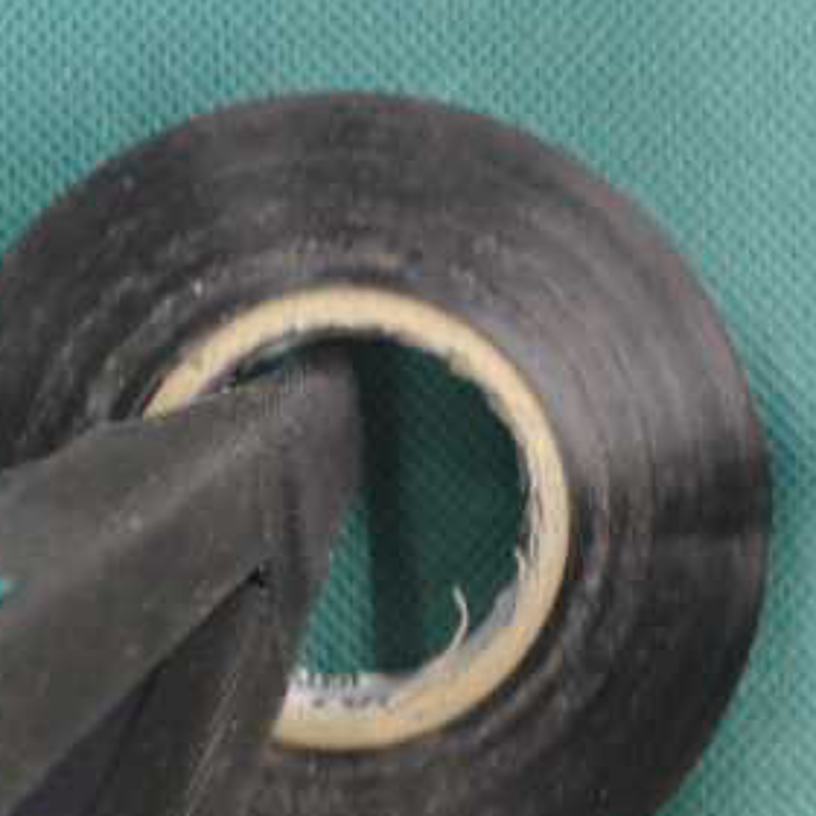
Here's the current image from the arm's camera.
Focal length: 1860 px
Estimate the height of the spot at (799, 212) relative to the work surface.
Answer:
0 centimeters.
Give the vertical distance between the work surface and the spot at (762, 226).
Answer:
0 centimeters.
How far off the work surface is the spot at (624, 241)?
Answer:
2 centimeters.
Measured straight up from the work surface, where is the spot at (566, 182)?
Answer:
2 centimeters.
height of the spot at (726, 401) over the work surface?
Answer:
2 centimeters.
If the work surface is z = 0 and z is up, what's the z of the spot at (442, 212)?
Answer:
2 centimeters.
